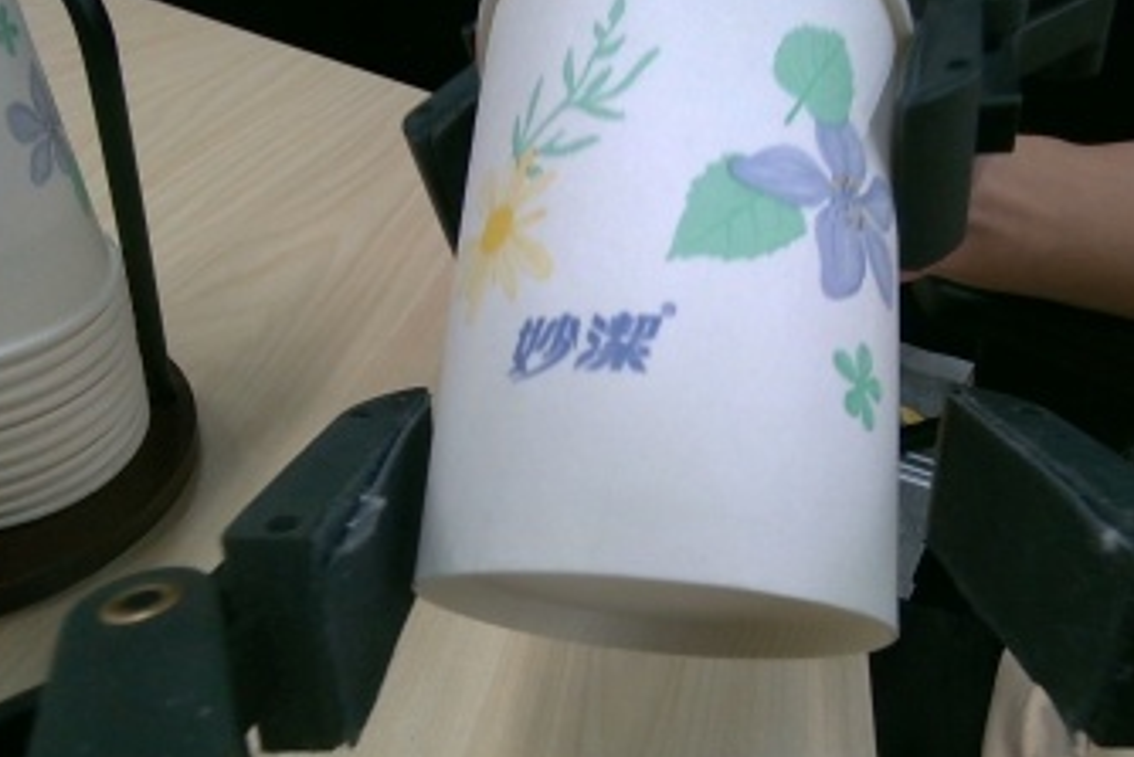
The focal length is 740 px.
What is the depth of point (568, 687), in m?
0.20
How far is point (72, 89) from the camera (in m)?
0.36
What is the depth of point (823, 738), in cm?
20.5
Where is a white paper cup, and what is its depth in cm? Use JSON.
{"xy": [660, 514], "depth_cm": 6.3}
